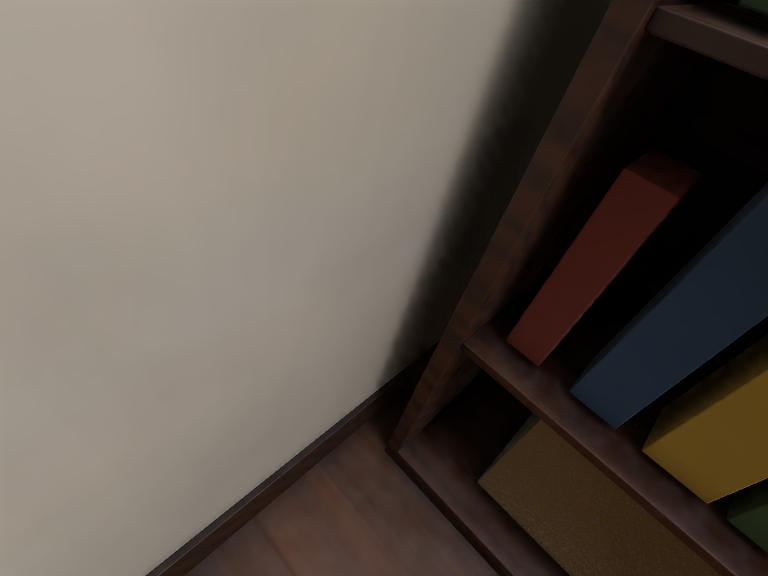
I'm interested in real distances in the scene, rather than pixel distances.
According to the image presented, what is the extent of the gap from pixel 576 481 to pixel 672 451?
16.1cm

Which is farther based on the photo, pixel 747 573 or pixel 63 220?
pixel 747 573

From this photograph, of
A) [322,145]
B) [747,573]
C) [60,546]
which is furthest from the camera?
[747,573]

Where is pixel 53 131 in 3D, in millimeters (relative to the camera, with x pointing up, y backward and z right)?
(62, -166, -131)

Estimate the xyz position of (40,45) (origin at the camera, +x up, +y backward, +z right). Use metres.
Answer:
(0.085, -0.147, -0.121)

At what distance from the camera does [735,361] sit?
421 millimetres

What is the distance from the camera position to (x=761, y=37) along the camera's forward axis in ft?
0.873

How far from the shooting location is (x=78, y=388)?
10.16 inches

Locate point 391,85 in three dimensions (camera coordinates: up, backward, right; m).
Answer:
(0.140, -0.289, 0.005)

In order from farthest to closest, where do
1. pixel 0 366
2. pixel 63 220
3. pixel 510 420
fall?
1. pixel 510 420
2. pixel 0 366
3. pixel 63 220

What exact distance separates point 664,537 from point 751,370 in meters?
0.260

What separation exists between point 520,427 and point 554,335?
1.440 ft

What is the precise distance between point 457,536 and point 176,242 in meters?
0.702

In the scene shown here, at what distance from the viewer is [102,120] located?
0.176 metres

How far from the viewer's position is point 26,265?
0.625 feet

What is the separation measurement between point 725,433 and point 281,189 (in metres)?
0.450

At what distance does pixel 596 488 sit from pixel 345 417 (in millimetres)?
391

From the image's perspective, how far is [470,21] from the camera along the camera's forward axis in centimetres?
30.7

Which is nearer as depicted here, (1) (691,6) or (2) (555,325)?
(1) (691,6)

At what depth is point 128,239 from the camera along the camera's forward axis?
21.9 cm

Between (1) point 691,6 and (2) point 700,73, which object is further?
(2) point 700,73

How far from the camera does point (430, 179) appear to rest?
41.5 centimetres

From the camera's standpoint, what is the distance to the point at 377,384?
0.757 m
